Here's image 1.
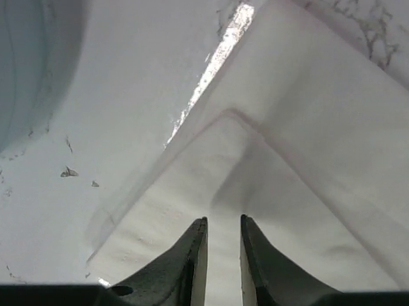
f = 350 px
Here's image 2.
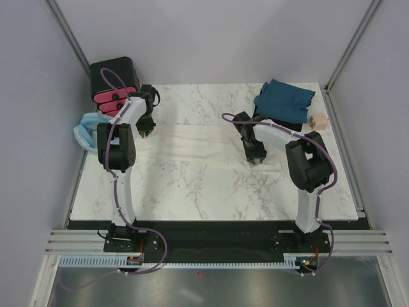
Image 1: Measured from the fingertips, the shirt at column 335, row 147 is 2.3 inches away.
